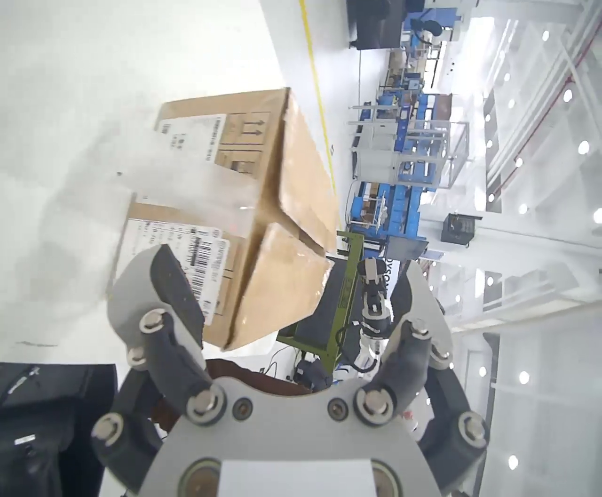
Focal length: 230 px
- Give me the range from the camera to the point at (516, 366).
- Approximately 4.41 meters
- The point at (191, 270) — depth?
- Approximately 0.20 meters
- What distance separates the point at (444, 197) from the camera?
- Approximately 5.14 meters
